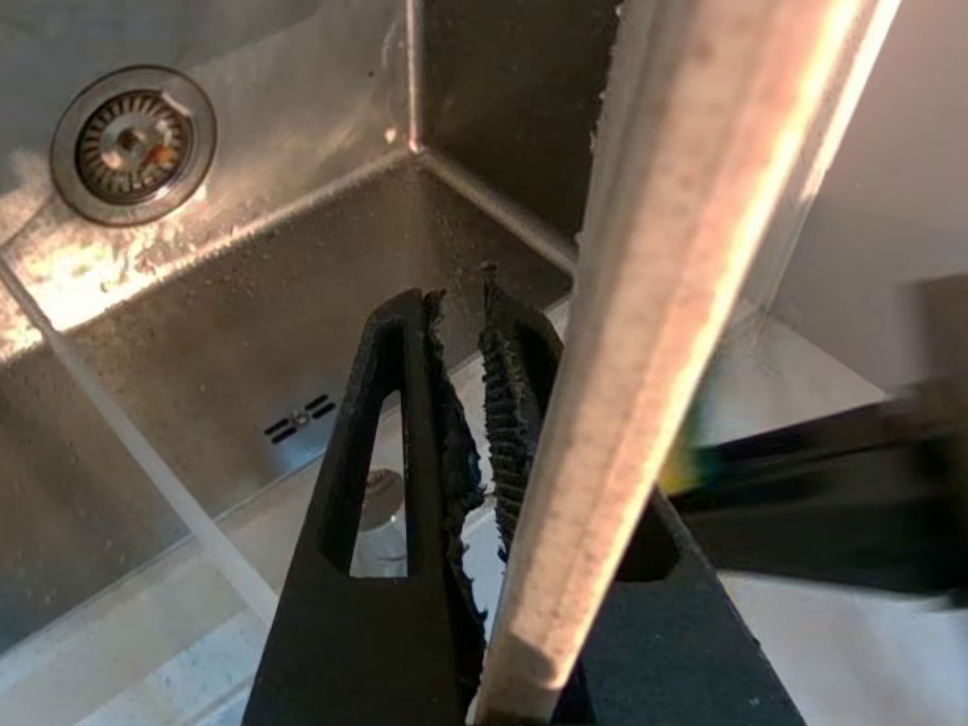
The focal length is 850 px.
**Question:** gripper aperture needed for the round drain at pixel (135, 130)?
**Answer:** 112 mm

